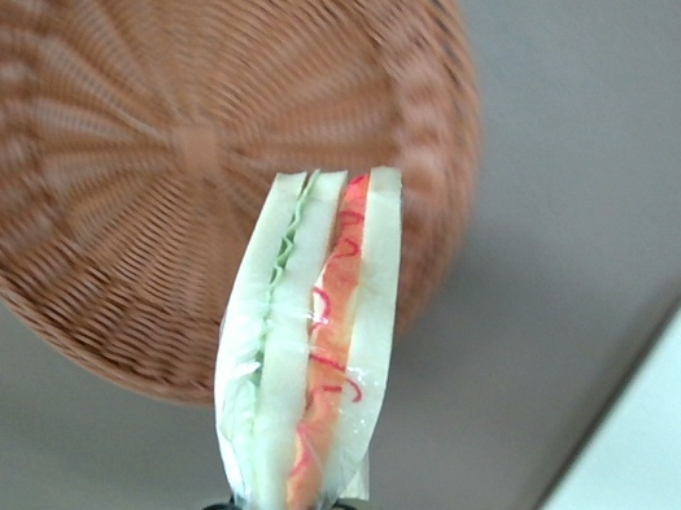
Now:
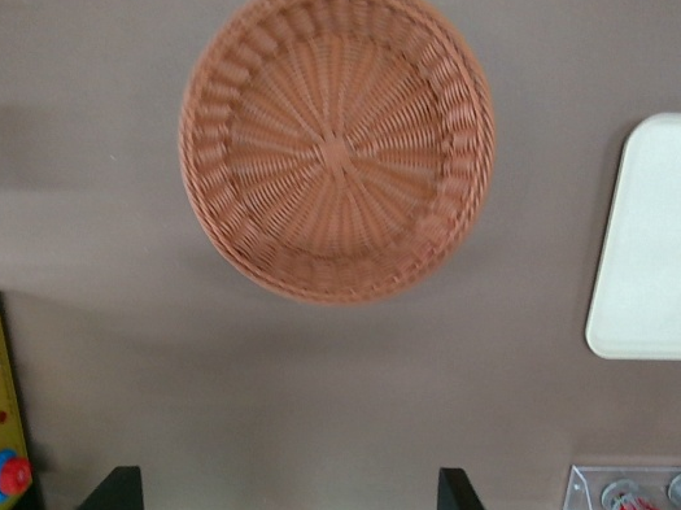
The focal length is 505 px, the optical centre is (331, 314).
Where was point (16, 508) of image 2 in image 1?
out of view
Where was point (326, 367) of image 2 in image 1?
[127, 452]
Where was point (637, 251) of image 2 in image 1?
[636, 465]
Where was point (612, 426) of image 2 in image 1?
out of view
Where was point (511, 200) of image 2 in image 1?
[470, 322]
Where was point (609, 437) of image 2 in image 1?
out of view
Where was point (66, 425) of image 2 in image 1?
out of view
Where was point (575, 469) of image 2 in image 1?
out of view
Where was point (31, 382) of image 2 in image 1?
out of view
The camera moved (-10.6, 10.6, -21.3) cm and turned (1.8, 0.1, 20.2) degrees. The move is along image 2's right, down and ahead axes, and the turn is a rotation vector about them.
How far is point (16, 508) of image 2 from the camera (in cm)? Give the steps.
In image 1: out of view, so can't triangulate
Depth by eye ≈ 60.3 cm
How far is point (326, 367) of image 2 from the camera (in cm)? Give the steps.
In image 1: (127, 452)
Lens distortion: small
With the camera's turn undone = (127, 452) rotated by (-1.8, -0.1, -20.2) degrees = (187, 532)
Shift in y = 532 - 367 = 165 px
Pixels from centre = 532 - 314 = 218 px
Depth = (focal length · move down - pixels from centre · move ahead) / shift = (505 · 10.6 - 218 · (-21.3)) / 165 = (5353 - (-4643.4)) / 165 = 9996.4 / 165 = 60.6 cm
